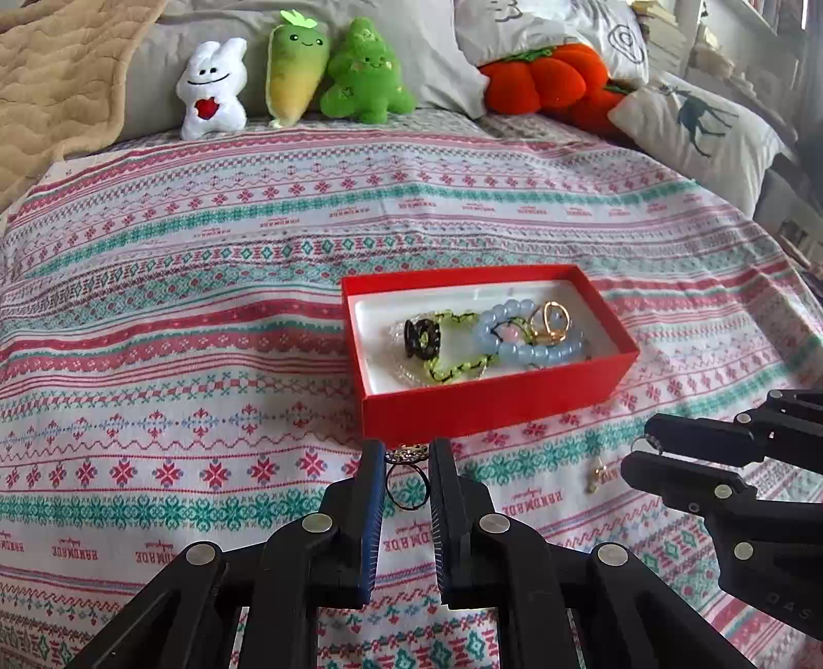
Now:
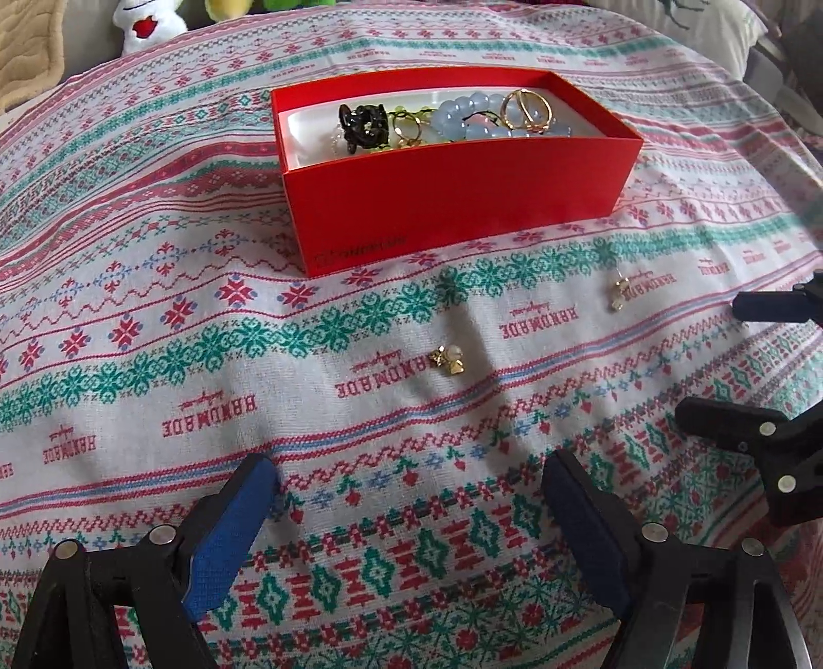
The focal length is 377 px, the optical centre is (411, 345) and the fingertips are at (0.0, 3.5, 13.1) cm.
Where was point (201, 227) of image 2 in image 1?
[278, 394]
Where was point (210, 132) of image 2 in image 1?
[277, 282]
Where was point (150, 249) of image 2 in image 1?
[235, 407]
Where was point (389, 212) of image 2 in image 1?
[434, 420]
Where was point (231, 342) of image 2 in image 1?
[311, 506]
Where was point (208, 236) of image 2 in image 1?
[285, 406]
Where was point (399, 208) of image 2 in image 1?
[442, 418]
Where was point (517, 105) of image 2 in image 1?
[542, 318]
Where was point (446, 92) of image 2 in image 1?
[486, 289]
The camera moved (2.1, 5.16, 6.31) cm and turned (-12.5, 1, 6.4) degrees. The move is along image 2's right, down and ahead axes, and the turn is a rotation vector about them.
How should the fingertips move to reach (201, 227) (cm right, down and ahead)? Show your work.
Match in image 1: (278, 394)
Lens distortion: too large to triangulate
Depth ≈ 16.5 cm
Right of the camera ≈ -10.8 cm
Down from the camera ≈ -6.0 cm
From the fingertips = (right, down, depth) - fingertips = (-10.8, -6.0, 16.5) - (0.0, 3.5, 13.1) = (-10.8, -9.5, 3.4) cm
Between the fingers? no
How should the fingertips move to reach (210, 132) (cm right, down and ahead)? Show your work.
Match in image 1: (277, 282)
Lens distortion: too large to triangulate
Depth ≈ 20.8 cm
Right of the camera ≈ -14.3 cm
Down from the camera ≈ -15.1 cm
From the fingertips = (right, down, depth) - fingertips = (-14.3, -15.1, 20.8) - (0.0, 3.5, 13.1) = (-14.3, -18.6, 7.7) cm
Between the fingers? no
